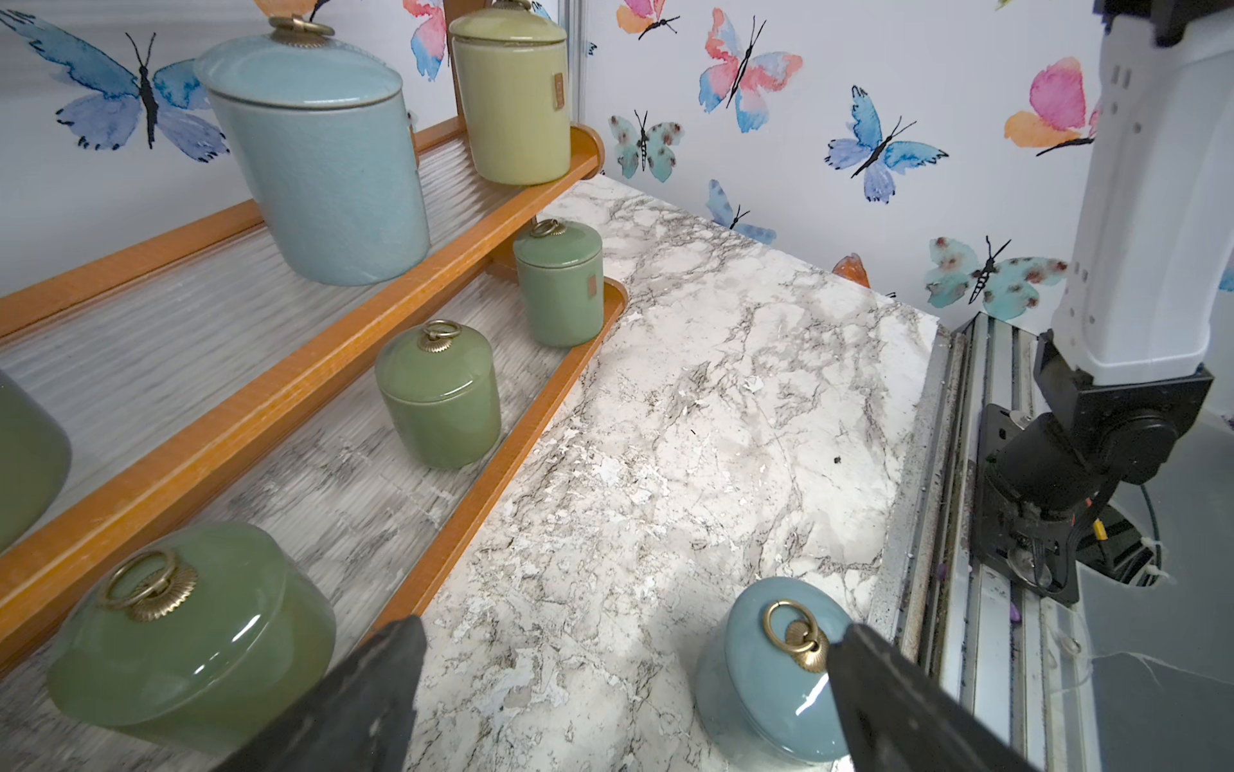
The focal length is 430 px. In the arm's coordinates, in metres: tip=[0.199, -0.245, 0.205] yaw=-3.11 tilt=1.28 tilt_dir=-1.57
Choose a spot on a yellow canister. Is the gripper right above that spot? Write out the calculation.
Yellow canister: pixel (508, 46)
Spot straight below the gripper: below the image
Error right in the image ≈ -0.079 m
Error up in the image ≈ 0.305 m
Image right, in the arm's axes = (cos(yaw), sin(yaw)) = (cos(-3.11), sin(-3.11)) = (-1.000, -0.032)
Image up, in the arm's axes = (-sin(yaw), cos(yaw)) = (0.032, -1.000)
Move = error right * image right + error up * image up = -0.079 * (-1.000, -0.032) + 0.305 * (0.032, -1.000) = (0.089, -0.302) m
New position = tip + move = (0.199, -0.245) + (0.089, -0.302) = (0.288, -0.547) m
Distance to move = sqrt(0.089^2 + (-0.302)^2) = 0.315 m
Lined up (within 0.02 m)? 0.315 >= 0.02, so no
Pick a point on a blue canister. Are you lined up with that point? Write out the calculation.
Blue canister: pixel (306, 100)
Spot straight below the gripper: below the image
Error right in the image ≈ -0.136 m
Error up in the image ≈ 0.171 m
Image right, in the arm's axes = (cos(yaw), sin(yaw)) = (cos(-3.11), sin(-3.11)) = (-1.000, -0.032)
Image up, in the arm's axes = (-sin(yaw), cos(yaw)) = (0.032, -1.000)
Move = error right * image right + error up * image up = -0.136 * (-1.000, -0.032) + 0.171 * (0.032, -1.000) = (0.141, -0.167) m
New position = tip + move = (0.199, -0.245) + (0.141, -0.167) = (0.340, -0.412) m
Distance to move = sqrt(0.141^2 + (-0.167)^2) = 0.219 m
Lined up (within 0.02 m)? 0.219 >= 0.02, so no
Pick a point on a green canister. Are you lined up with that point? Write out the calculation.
Green canister: pixel (434, 365)
Spot straight below the gripper: below the image
Error right in the image ≈ -0.111 m
Error up in the image ≈ 0.177 m
Image right, in the arm's axes = (cos(yaw), sin(yaw)) = (cos(-3.11), sin(-3.11)) = (-1.000, -0.032)
Image up, in the arm's axes = (-sin(yaw), cos(yaw)) = (0.032, -1.000)
Move = error right * image right + error up * image up = -0.111 * (-1.000, -0.032) + 0.177 * (0.032, -1.000) = (0.117, -0.173) m
New position = tip + move = (0.199, -0.245) + (0.117, -0.173) = (0.316, -0.418) m
Distance to move = sqrt(0.117^2 + (-0.173)^2) = 0.209 m
Lined up (within 0.02 m)? 0.209 >= 0.02, so no
